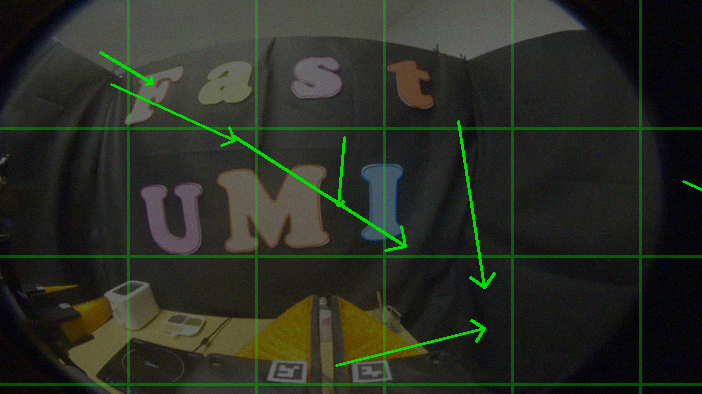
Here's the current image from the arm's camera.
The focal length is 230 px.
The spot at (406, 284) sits 89 cm from the camera.
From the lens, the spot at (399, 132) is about 88 cm away.
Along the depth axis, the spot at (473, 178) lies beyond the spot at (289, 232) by 15 cm.
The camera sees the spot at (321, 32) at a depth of 140 cm.
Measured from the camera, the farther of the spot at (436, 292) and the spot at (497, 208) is the spot at (436, 292).
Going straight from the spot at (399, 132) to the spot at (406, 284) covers 72 cm.
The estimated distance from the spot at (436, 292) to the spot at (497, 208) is 52 cm.
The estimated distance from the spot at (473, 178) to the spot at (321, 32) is 170 cm.
